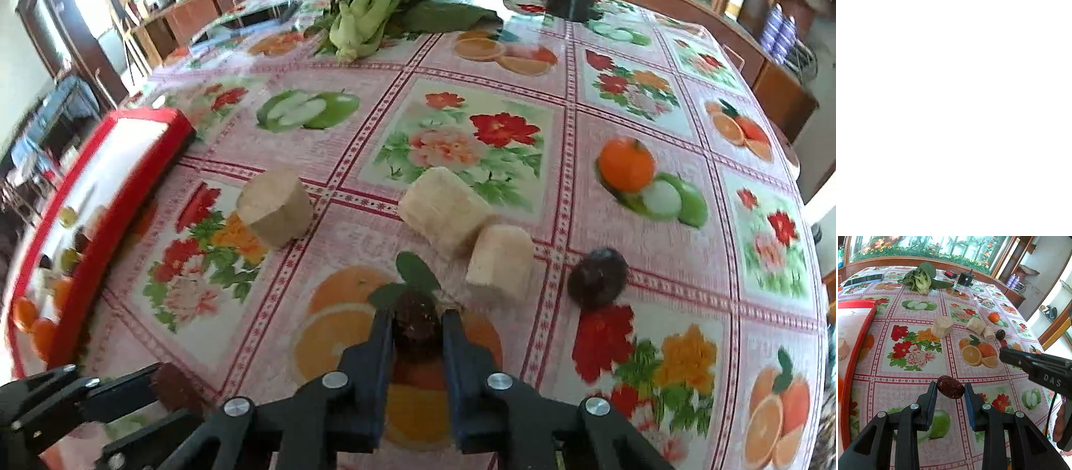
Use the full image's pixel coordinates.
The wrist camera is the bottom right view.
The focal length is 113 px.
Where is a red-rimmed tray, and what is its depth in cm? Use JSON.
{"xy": [860, 334], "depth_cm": 12.3}
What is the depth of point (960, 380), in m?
0.168
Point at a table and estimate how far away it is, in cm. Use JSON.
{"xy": [915, 309], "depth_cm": 23.0}
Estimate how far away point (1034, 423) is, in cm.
15.5
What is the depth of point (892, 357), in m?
0.153
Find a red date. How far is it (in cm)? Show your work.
Location: (950, 387)
Edge pixels: (937, 379), (963, 395)
Size in the image = √((963 - 937)² + (395 - 379)²) = 31 px
True size ≈ 3.2 cm
Distance from the camera = focal length × true size / size in the image = 113 × 3.2 / 31 = 11.7 cm
